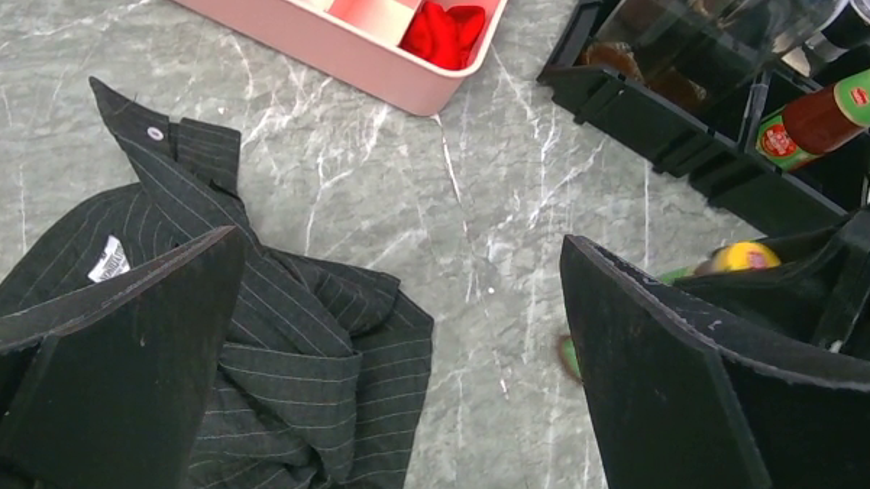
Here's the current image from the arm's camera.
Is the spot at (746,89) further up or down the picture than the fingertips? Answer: up
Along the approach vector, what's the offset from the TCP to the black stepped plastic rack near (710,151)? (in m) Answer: about 0.249 m
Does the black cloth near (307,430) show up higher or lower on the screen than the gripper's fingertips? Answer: lower
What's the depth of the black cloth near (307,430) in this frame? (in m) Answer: about 0.291 m
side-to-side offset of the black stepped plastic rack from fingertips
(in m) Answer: right: 0.250 m
